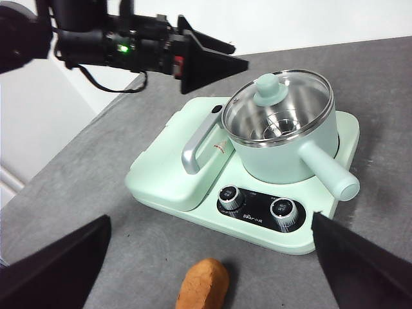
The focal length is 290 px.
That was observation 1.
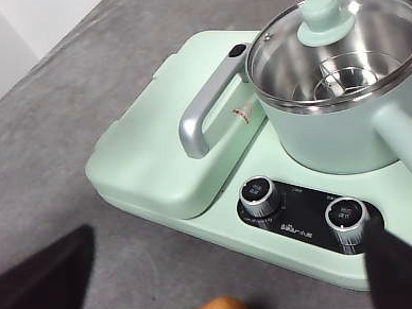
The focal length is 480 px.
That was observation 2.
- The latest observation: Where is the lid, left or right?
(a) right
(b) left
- a
